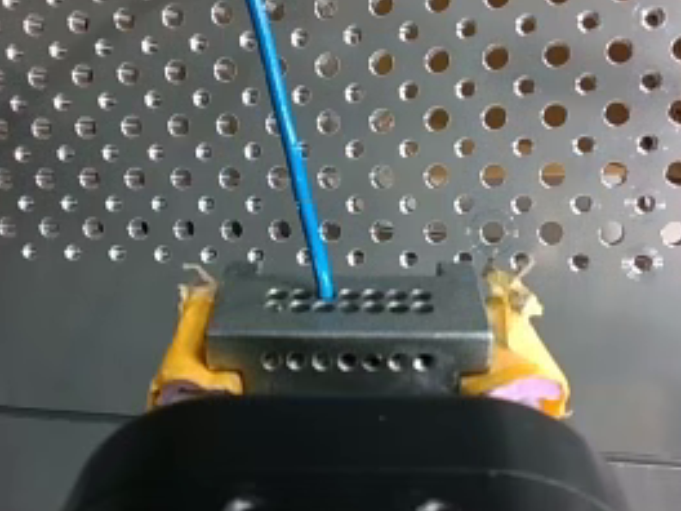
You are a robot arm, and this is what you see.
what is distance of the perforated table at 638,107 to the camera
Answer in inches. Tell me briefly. The range from the camera to the perforated table at 638,107 is 10.2 in.
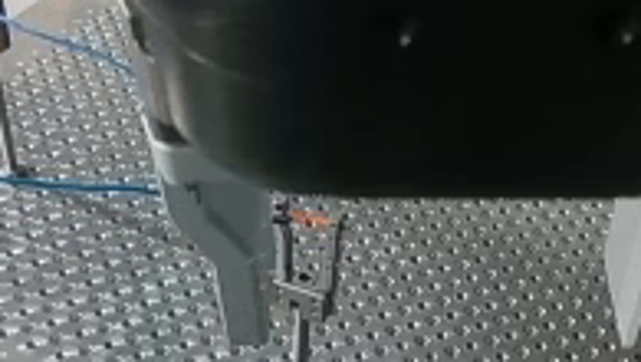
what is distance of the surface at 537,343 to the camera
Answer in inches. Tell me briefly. The range from the camera to the surface at 537,343 is 24.8 in.
